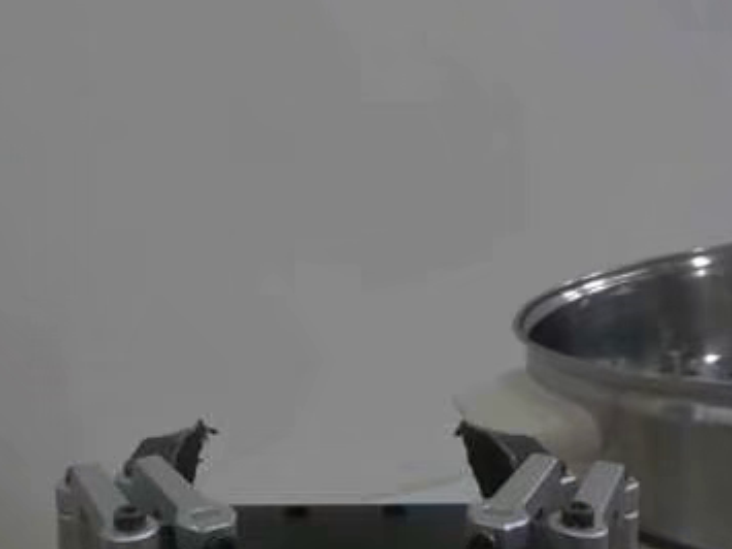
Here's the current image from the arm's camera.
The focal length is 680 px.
The surface at (599, 246) or the surface at (504, 413), which one's closer?
[a] the surface at (504, 413)
[b] the surface at (599, 246)
a
camera to the surface at (374, 250) distance pls
[a] 0.66 metres
[b] 0.33 metres
a
camera to the surface at (607, 120) distance pls
[a] 0.66 metres
[b] 0.41 metres
a
Give me the range from the camera to the surface at (19, 308).
[a] 0.62 metres
[b] 0.35 metres
a
